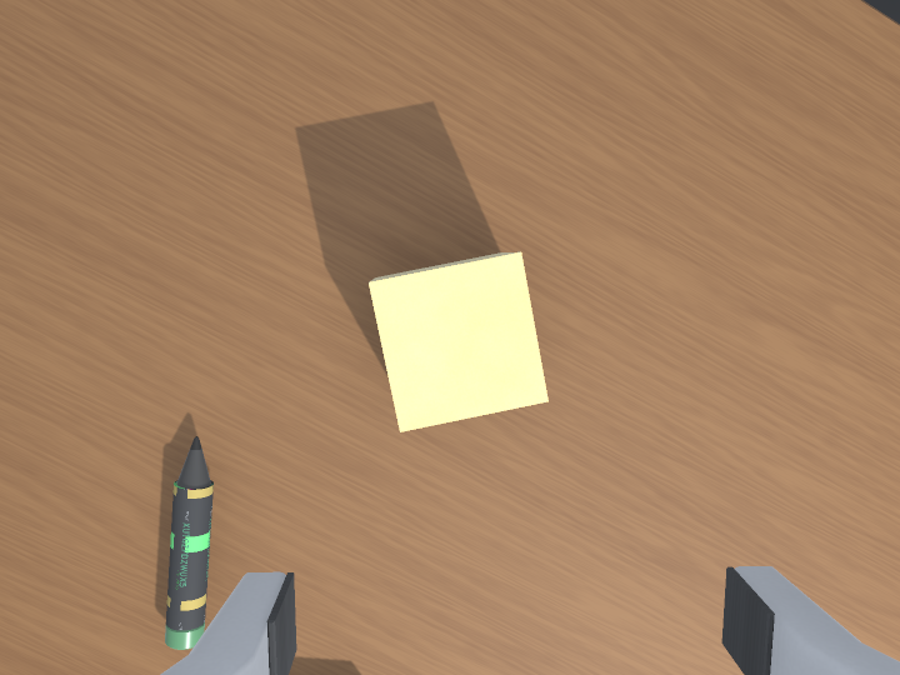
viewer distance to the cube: 285 mm
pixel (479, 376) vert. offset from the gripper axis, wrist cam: up by 11 mm
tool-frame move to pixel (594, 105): right by 65 mm, up by 130 mm and forward by 228 mm
